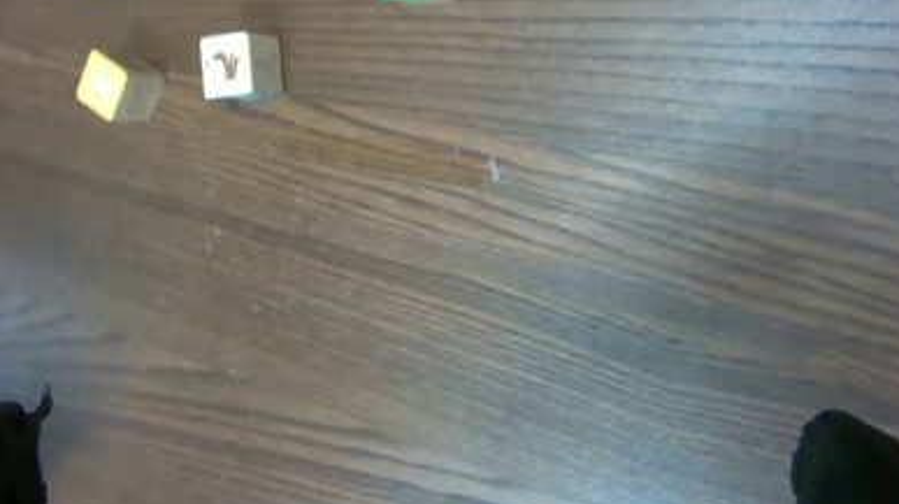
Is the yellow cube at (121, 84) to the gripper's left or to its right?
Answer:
Left for the yellow cube at (121, 84).
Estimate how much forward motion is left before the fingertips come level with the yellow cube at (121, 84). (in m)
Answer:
Around 0.321 m to go.
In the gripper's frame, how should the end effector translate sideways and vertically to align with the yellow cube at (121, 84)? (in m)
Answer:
You'd move 0.175 m left and 0.057 m down.
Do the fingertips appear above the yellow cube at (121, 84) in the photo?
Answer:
No.
